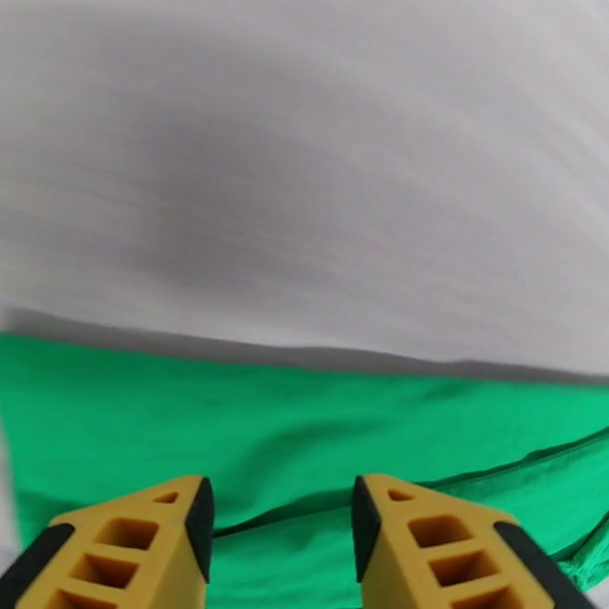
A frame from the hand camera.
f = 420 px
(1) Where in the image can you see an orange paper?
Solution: I can't spot any orange paper.
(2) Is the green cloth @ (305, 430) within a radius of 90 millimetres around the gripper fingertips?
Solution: Yes
